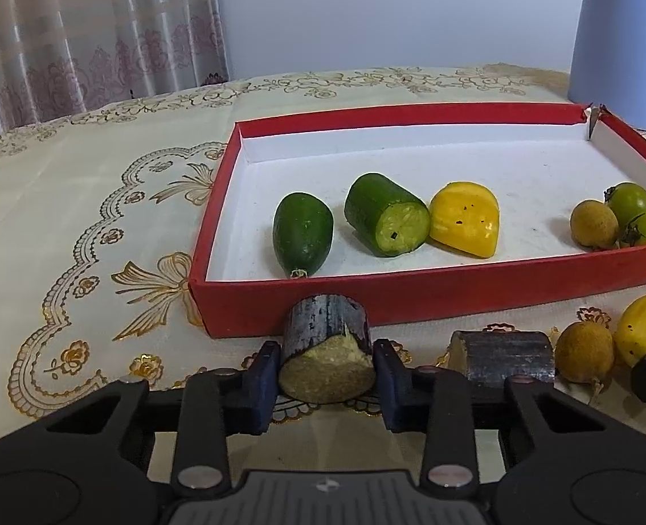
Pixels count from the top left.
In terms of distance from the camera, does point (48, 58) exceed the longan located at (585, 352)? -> yes
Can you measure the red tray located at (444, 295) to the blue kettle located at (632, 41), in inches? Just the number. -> 16.8
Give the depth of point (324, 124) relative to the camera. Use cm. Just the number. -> 31.6
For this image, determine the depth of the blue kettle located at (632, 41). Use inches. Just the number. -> 13.3
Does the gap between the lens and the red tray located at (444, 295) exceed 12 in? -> no
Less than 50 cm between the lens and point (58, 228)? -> yes
